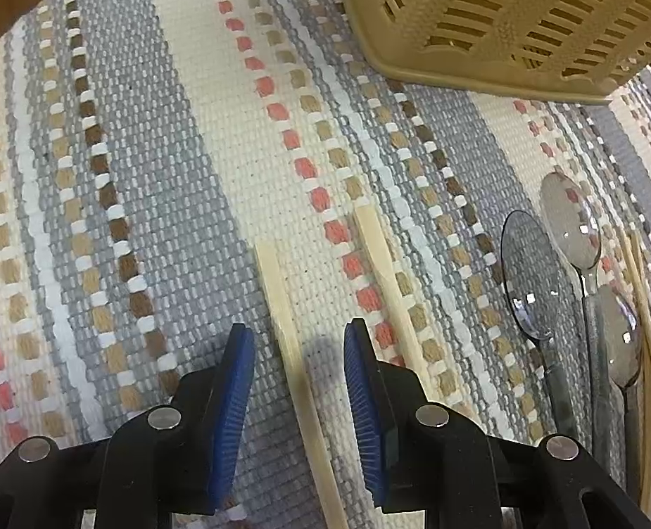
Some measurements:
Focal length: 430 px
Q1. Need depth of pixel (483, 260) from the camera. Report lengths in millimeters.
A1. 163 millimeters

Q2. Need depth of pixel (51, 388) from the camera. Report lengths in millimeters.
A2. 110 millimeters

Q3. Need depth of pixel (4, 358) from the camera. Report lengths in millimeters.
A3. 107 millimeters

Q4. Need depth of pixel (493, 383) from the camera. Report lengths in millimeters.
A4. 149 millimeters

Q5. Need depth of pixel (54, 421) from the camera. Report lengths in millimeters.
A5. 108 millimeters

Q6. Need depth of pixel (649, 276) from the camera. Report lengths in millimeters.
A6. 193 millimeters

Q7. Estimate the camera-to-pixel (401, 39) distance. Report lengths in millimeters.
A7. 158 millimeters

